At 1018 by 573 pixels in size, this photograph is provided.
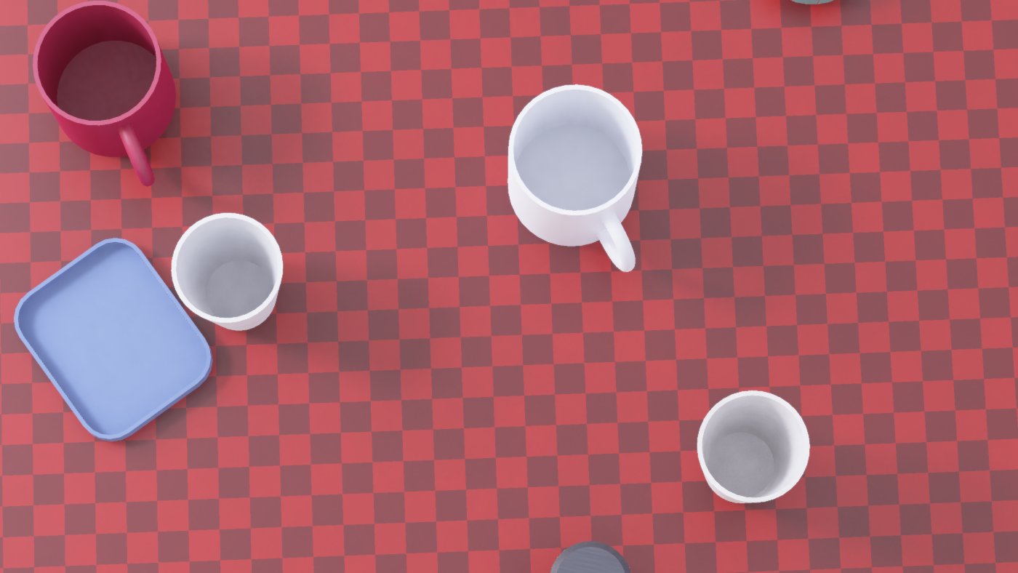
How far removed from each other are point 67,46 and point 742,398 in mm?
523

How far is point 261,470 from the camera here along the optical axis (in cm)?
219.5

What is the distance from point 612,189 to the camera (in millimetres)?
2225

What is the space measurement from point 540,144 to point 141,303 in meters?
0.30

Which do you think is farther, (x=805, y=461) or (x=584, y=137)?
(x=584, y=137)

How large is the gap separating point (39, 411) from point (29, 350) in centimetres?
4.3

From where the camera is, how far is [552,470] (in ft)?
7.21

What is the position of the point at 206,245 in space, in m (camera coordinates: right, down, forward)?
(-0.203, -0.027, 2.160)

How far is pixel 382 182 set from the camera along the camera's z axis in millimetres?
2229

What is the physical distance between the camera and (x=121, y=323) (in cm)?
220.9

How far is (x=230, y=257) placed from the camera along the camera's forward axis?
220.6 centimetres

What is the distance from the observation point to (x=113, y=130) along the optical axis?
2153 millimetres

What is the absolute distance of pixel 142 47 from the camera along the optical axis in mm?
2240

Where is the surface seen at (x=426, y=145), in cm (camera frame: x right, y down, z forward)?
(-5.7, -9.7, 223.4)

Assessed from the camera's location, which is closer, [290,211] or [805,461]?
[805,461]

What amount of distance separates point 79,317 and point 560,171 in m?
0.34
